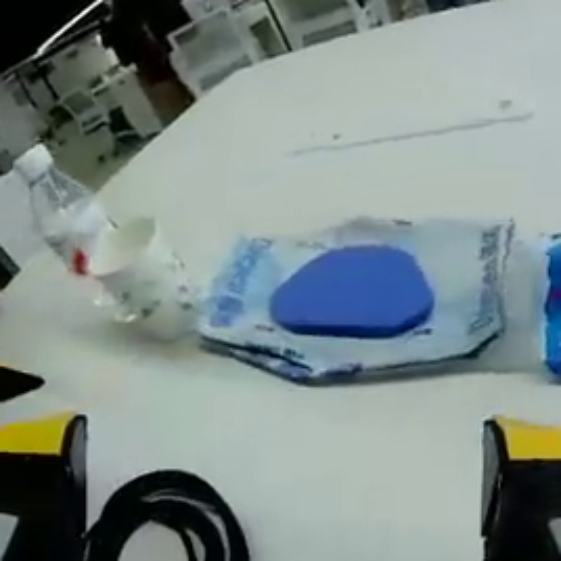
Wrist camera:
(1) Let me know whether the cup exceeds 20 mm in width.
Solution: yes
